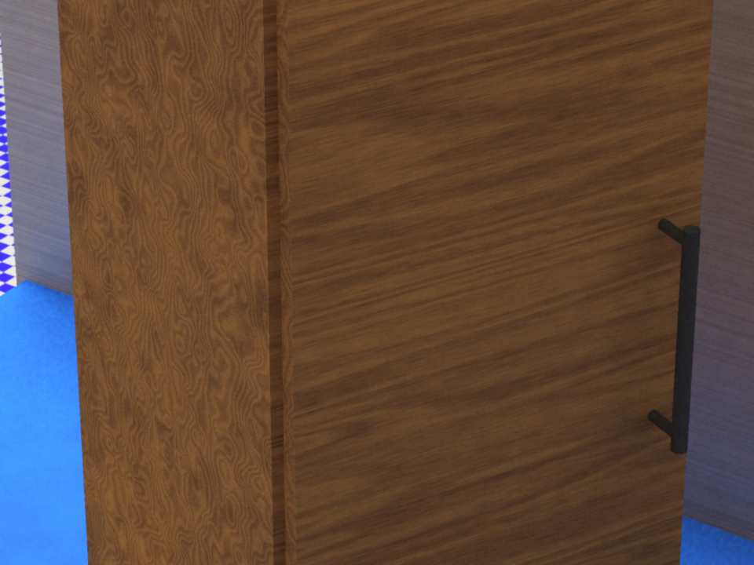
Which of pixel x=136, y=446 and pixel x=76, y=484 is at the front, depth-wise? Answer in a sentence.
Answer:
Pretty sure it's pixel x=136, y=446.
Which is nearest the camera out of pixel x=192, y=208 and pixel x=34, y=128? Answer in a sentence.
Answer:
Pixel x=192, y=208 is nearer the lens.
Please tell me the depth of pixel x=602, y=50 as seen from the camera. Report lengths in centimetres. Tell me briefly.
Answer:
Maybe 180 cm.
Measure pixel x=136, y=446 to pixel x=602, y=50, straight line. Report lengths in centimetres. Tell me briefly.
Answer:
~44 cm
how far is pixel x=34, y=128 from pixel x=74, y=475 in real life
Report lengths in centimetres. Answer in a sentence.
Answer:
The distance is about 35 cm.
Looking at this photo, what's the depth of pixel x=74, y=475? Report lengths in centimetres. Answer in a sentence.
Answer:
The camera is 237 cm from pixel x=74, y=475.
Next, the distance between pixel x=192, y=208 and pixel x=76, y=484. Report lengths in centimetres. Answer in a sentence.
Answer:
It comes to 58 cm.
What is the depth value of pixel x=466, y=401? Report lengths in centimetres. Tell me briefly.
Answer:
186 cm or so.
